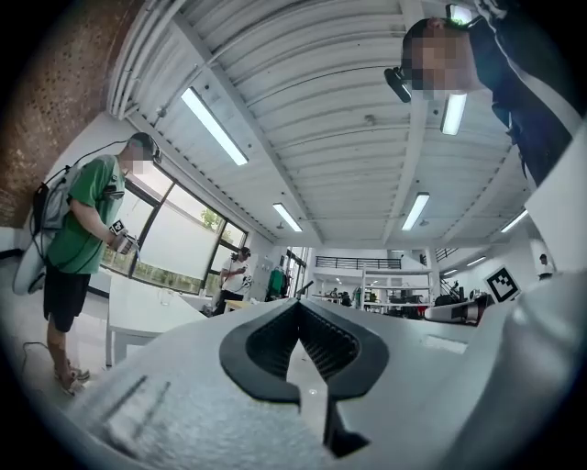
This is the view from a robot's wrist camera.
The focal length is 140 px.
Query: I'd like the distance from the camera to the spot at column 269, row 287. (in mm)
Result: 4796 mm.
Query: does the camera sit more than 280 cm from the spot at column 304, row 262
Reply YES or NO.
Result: YES.
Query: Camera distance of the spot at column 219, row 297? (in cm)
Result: 195 cm.
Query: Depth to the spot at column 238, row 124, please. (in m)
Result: 1.53 m.
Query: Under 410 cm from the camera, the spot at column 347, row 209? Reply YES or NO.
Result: YES.
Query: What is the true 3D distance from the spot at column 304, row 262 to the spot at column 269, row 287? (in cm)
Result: 186 cm.
